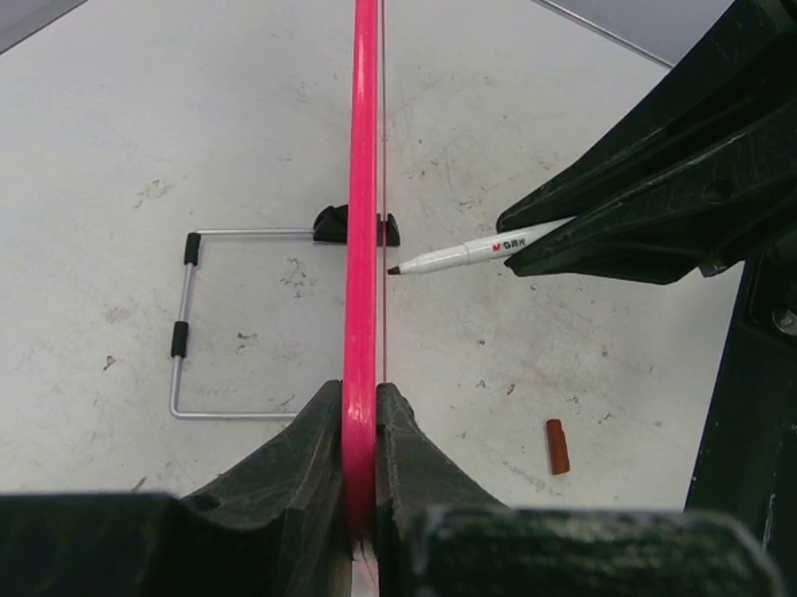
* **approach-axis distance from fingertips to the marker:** 9 cm
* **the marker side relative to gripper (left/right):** Right
